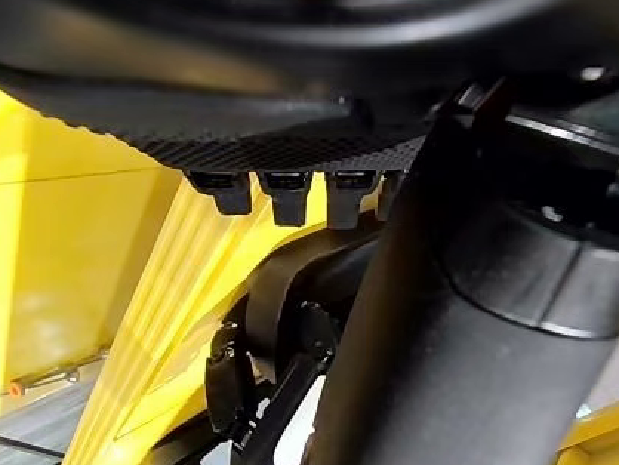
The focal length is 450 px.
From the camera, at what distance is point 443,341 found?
0.06 m

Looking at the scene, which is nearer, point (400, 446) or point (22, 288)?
point (400, 446)

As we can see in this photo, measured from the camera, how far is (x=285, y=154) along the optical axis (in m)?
0.09

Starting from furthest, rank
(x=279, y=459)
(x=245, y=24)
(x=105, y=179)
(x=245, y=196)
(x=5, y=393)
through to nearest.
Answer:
(x=5, y=393)
(x=105, y=179)
(x=279, y=459)
(x=245, y=196)
(x=245, y=24)

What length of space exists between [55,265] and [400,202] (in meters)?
0.89

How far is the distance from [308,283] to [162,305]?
11.5 centimetres

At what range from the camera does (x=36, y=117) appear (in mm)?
593

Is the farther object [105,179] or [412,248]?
[105,179]

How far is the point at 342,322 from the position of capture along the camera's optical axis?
0.28 metres

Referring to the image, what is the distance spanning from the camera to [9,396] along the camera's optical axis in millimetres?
1074

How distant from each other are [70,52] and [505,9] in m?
0.05

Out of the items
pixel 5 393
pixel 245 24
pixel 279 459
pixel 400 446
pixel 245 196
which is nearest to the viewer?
pixel 245 24

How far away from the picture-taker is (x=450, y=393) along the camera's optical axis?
0.06 metres

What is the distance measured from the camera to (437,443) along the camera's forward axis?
6.6cm

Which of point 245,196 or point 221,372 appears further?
point 221,372

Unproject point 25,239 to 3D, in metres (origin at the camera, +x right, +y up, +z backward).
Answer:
(-0.447, -0.013, -0.732)

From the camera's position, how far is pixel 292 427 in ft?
0.96

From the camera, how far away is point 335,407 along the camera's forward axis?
8.2 centimetres

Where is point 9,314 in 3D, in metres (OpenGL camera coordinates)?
(-0.556, -0.155, -0.855)

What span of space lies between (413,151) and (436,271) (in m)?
0.03

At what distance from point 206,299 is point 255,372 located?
0.216 feet

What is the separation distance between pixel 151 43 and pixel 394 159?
0.174 feet

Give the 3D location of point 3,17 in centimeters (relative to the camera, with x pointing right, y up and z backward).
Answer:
(-3.2, 2.2, -5.0)
